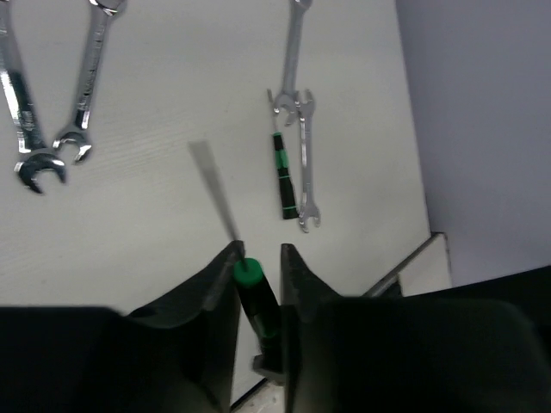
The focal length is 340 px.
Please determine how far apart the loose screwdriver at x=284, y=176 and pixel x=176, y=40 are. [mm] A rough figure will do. 169
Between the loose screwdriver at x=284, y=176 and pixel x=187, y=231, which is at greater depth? loose screwdriver at x=284, y=176
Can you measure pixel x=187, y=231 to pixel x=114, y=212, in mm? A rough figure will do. 65
